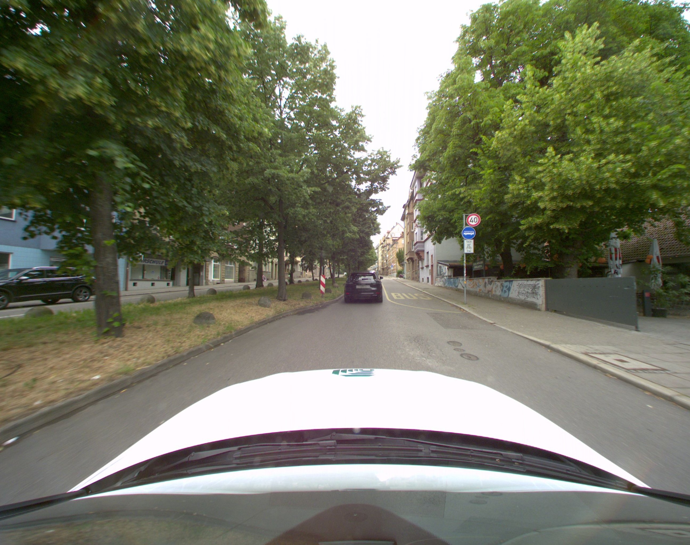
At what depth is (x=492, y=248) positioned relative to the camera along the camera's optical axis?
17.9 meters

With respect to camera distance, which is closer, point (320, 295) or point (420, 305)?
point (420, 305)

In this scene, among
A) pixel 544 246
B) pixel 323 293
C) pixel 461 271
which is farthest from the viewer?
pixel 461 271

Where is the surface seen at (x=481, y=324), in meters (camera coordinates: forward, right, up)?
(7.78, 3.96, -1.60)

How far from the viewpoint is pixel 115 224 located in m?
4.66

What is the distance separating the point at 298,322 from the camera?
795 cm

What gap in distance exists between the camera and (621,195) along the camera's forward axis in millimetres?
8297

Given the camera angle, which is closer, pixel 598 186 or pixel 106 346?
pixel 106 346

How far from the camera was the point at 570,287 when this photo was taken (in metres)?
8.37

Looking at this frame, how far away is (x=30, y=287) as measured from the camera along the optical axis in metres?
10.6

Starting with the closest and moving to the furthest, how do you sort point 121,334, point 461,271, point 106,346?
point 106,346 < point 121,334 < point 461,271

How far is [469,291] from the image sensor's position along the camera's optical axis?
56.7 feet

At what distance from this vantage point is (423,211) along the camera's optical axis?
15.5 metres

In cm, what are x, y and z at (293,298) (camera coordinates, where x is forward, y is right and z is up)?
(1248, -271, -131)

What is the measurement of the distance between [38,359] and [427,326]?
7.81 metres

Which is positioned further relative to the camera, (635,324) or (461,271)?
(461,271)

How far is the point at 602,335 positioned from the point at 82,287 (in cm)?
1986

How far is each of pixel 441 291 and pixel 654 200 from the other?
12.2 metres

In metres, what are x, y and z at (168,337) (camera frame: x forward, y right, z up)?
(5.17, -3.64, -1.31)

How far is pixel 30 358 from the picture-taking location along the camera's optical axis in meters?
3.92

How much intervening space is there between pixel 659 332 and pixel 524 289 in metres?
4.83

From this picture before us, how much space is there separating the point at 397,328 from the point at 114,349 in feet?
19.4

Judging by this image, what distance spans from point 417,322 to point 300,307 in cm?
498
